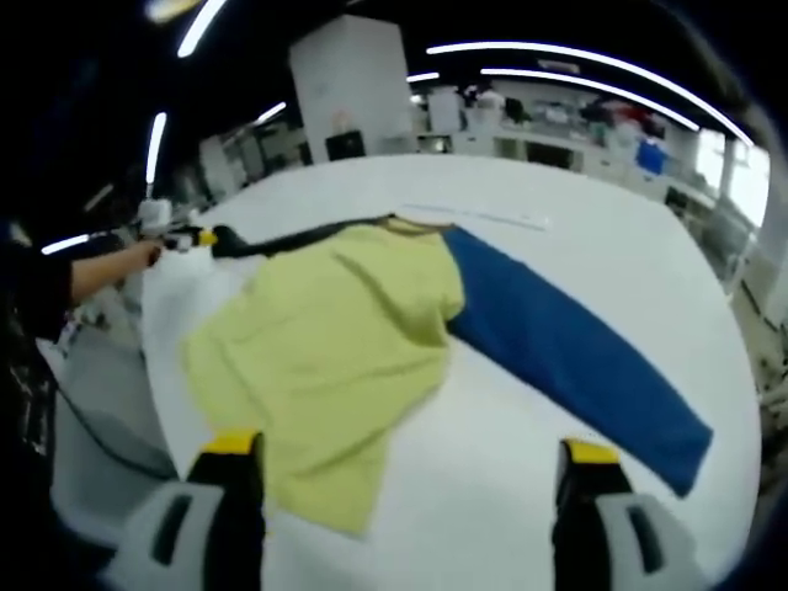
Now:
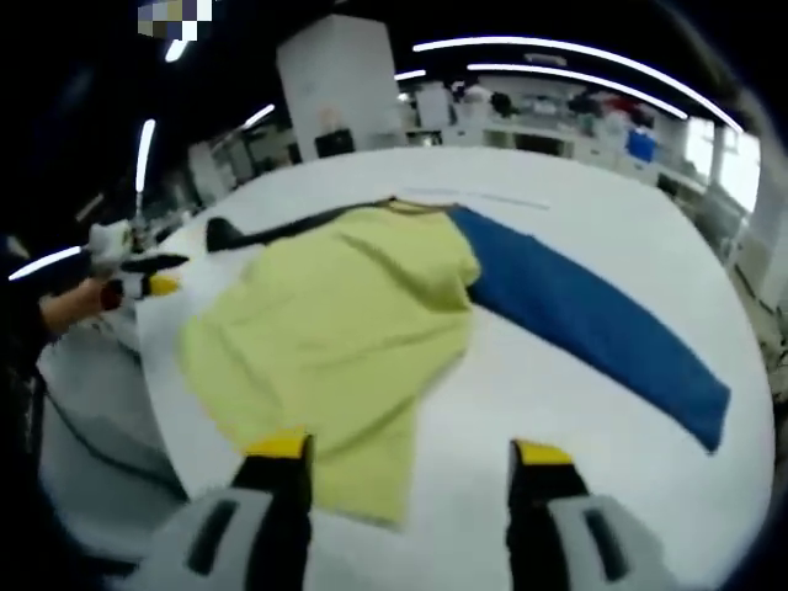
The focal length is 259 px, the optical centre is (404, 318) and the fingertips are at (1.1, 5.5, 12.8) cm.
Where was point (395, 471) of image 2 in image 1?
[365, 492]
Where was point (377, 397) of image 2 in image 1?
[355, 424]
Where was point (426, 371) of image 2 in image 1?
[400, 404]
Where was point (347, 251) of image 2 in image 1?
[341, 272]
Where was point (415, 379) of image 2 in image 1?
[389, 412]
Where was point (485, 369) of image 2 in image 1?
[456, 406]
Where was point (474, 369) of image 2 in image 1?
[446, 405]
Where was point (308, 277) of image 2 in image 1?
[303, 297]
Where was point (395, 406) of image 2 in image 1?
[372, 434]
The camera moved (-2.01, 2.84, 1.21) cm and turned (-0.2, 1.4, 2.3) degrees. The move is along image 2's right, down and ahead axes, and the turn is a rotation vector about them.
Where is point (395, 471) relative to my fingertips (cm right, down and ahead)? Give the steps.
Same point in image 1: (365, 492)
Lens distortion: too large to triangulate
Depth ≈ 13.3 cm
Right of the camera ≈ -0.5 cm
Down from the camera ≈ 9.0 cm
Offset = (right, down, depth) − fingertips = (-0.5, 9.0, 13.3) − (1.1, 5.5, 12.8) = (-1.6, 3.5, 0.5) cm
Between the fingers? no
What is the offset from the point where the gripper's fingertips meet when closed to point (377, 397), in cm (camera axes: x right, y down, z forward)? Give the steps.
Same point in image 1: (355, 424)
Lens distortion: too large to triangulate
Depth ≈ 17.2 cm
Right of the camera ≈ -1.9 cm
Down from the camera ≈ 5.4 cm
Offset = (right, down, depth) − fingertips = (-1.9, 5.4, 17.2) − (1.1, 5.5, 12.8) = (-3.0, -0.1, 4.4) cm
Between the fingers? no
